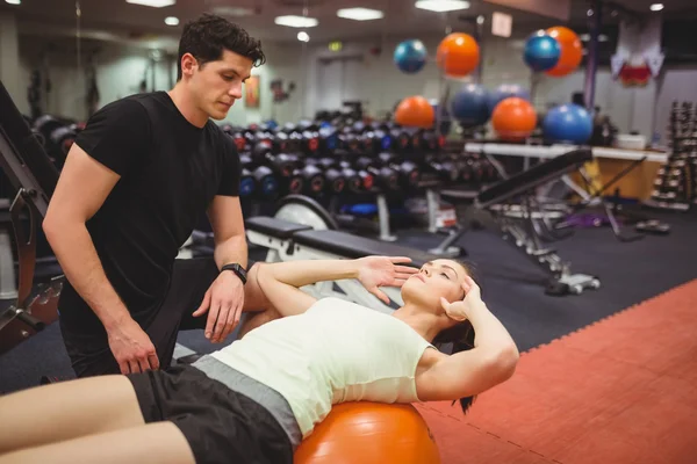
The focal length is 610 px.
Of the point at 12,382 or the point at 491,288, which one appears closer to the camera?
the point at 12,382

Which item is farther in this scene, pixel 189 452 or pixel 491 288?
pixel 491 288

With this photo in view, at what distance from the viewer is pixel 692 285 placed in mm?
4141

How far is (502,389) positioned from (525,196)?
6.51 feet

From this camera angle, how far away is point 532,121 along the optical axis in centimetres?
597

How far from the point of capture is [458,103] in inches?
268

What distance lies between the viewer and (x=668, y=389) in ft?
7.93

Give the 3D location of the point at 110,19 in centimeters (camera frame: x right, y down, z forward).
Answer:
(-227, -203, 577)

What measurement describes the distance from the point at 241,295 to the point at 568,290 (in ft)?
9.26

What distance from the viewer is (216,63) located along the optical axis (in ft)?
4.76

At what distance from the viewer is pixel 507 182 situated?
402 cm

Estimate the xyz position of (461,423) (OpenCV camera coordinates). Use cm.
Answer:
(39, 66, 208)

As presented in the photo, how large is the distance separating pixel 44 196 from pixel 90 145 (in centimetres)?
87

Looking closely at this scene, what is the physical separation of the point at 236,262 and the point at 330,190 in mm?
3426

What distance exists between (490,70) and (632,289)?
7848 mm

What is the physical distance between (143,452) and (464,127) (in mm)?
7059

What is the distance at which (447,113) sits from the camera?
911 cm

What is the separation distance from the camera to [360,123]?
19.1 ft

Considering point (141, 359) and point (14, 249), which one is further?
point (14, 249)

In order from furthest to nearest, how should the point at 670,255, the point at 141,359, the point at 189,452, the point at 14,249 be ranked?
the point at 670,255 → the point at 14,249 → the point at 141,359 → the point at 189,452

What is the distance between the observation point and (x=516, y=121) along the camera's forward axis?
5875mm

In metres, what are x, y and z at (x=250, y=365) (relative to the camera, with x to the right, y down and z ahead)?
(-0.20, 0.28, 1.26)

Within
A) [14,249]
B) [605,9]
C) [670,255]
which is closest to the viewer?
[14,249]
